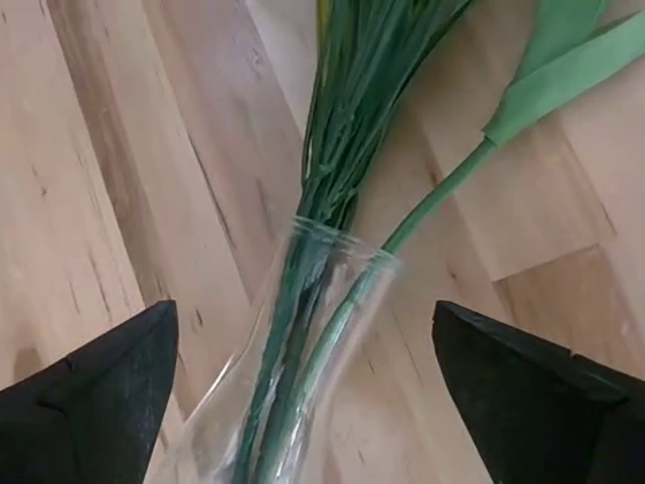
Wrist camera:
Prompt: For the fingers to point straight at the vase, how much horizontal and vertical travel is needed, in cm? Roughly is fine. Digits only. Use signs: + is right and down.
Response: (-2, 7)

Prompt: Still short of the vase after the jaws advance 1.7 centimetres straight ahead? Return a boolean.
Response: True

